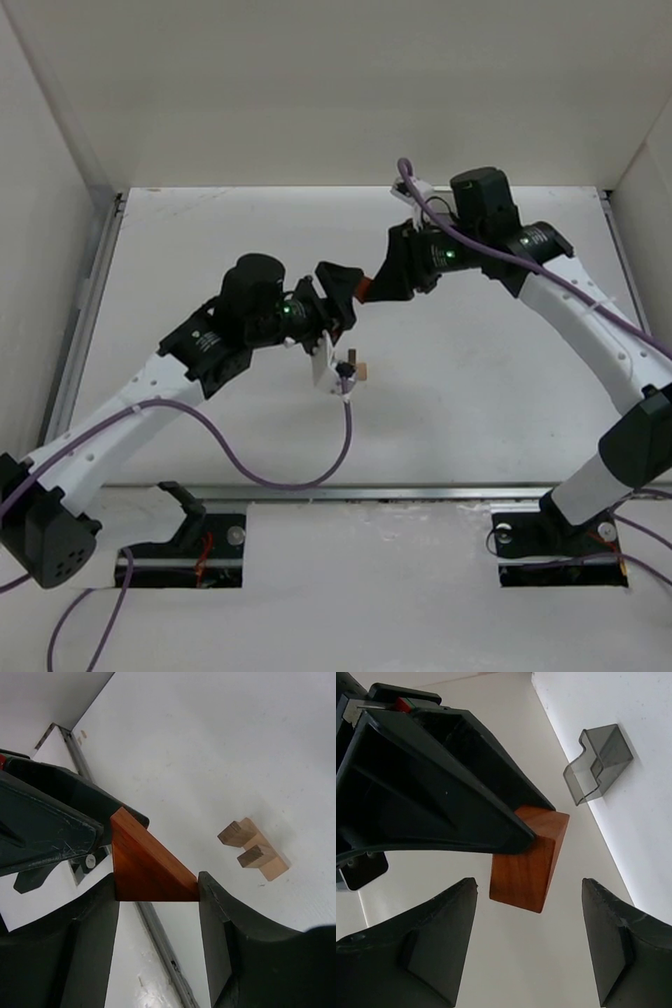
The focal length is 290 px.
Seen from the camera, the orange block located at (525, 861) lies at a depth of 0.137 m.
